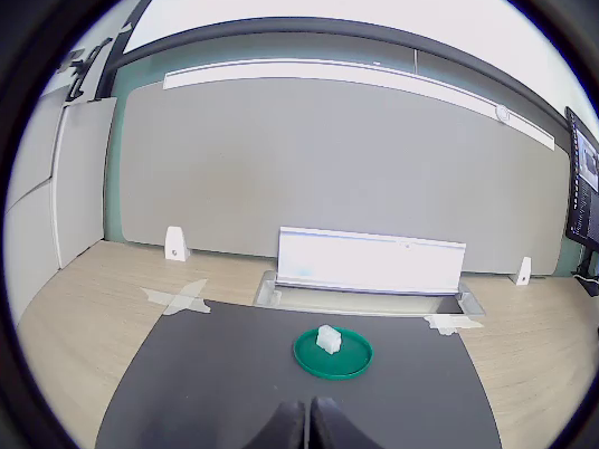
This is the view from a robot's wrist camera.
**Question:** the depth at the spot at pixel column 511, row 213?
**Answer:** Approx. 45.6 cm

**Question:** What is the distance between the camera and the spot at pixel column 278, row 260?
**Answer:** Approx. 50.3 cm

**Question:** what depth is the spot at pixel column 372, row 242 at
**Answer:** Approx. 48.7 cm

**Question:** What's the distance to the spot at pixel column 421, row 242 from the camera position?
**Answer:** Approx. 48.2 cm

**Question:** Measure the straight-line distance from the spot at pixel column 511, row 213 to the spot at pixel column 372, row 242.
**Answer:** Approx. 28.3 cm

